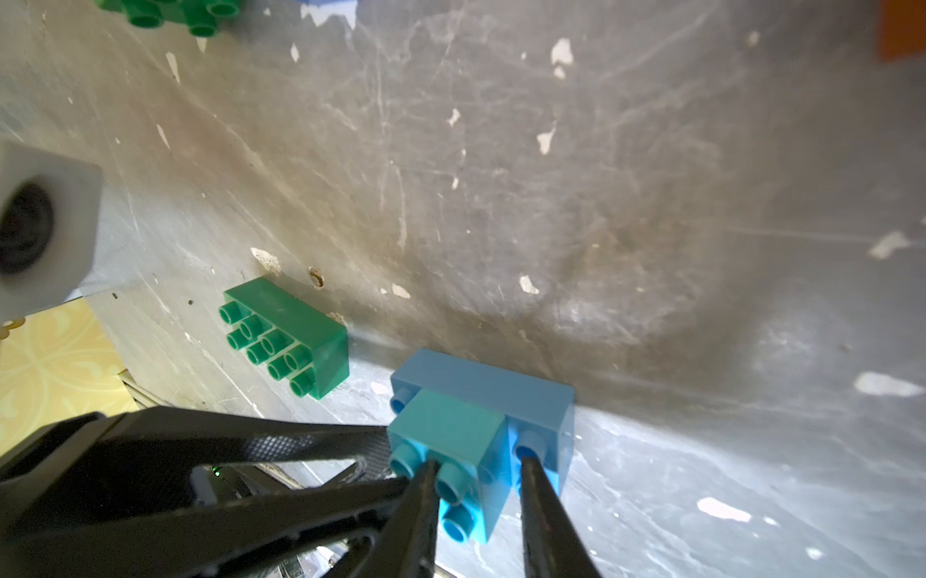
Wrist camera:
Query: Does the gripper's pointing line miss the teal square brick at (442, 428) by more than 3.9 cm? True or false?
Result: False.
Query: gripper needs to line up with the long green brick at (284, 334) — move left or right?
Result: Left.
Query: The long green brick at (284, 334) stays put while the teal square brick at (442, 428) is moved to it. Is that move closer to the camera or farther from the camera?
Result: Farther.
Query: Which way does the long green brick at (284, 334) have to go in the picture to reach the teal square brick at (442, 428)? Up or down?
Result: Down.
